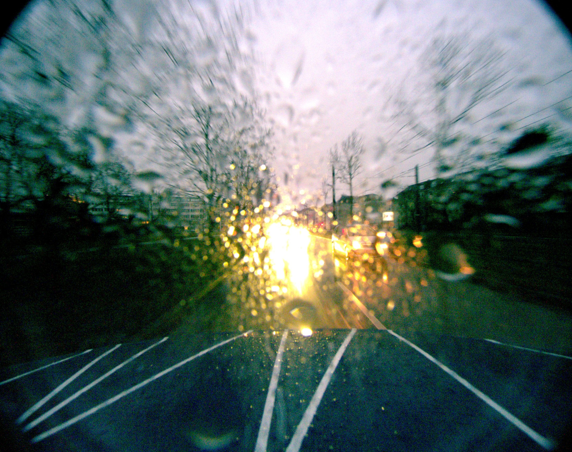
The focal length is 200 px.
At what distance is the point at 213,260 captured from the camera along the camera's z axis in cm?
910

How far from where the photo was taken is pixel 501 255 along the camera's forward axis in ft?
30.6

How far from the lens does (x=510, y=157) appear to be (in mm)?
23504

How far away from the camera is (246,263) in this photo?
30.5 feet

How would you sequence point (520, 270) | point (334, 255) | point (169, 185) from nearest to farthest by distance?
point (520, 270), point (334, 255), point (169, 185)

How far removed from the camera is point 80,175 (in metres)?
5.19

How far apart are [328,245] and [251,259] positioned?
15.8 feet

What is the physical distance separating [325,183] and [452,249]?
18.3 meters

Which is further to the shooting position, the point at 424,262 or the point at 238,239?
the point at 238,239

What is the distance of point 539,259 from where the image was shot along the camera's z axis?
8.01 m

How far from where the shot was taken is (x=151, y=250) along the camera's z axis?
12.8 metres

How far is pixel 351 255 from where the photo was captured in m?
9.09

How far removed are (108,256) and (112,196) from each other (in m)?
23.0

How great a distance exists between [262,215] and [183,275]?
1945 inches

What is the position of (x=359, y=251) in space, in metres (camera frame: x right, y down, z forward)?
(3.24, 1.05, 9.03)

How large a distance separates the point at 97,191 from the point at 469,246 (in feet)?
127

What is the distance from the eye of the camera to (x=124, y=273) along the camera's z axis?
6500 millimetres

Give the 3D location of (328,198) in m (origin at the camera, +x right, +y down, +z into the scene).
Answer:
(5.71, -4.08, 27.92)

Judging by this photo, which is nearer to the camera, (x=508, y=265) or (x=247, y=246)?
(x=508, y=265)

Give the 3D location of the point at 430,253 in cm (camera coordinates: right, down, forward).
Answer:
(736, 131, 1030)

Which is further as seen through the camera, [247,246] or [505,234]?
[505,234]

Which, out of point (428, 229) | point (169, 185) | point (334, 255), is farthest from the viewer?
point (428, 229)

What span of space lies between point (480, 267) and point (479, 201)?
35.7 metres
